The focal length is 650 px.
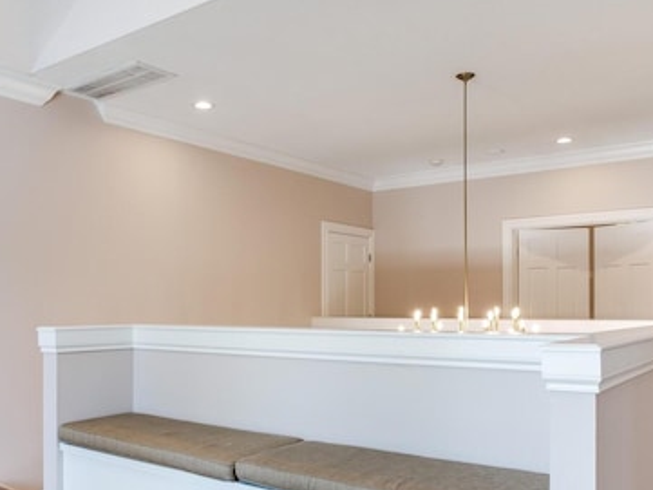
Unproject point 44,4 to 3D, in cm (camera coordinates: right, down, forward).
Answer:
(-173, -146, 403)

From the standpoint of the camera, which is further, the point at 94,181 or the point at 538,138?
the point at 538,138

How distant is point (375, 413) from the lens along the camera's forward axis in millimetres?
2696

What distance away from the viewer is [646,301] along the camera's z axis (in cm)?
643

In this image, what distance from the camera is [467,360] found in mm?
2470

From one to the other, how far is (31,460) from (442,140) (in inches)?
175

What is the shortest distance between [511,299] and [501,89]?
295cm

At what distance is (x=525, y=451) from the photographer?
233cm

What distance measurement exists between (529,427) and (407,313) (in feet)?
18.0

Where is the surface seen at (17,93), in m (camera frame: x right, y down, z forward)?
(-2.13, -1.04, 4.45)

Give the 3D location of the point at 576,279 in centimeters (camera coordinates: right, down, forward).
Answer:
(254, 37, 680)

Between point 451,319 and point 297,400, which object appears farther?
point 451,319

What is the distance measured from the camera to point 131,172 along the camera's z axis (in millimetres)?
5289

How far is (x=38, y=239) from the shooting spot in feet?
14.9

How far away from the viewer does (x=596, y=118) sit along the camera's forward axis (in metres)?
5.57

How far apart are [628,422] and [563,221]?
197 inches

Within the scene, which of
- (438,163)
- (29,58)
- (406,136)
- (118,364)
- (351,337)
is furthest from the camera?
(438,163)

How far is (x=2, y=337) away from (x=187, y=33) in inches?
92.5

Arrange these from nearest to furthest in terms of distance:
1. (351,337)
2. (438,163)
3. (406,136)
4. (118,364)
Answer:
(351,337) → (118,364) → (406,136) → (438,163)

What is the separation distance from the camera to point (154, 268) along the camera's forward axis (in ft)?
17.8

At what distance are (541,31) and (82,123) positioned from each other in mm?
3254

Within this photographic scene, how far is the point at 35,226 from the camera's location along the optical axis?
4.53 m
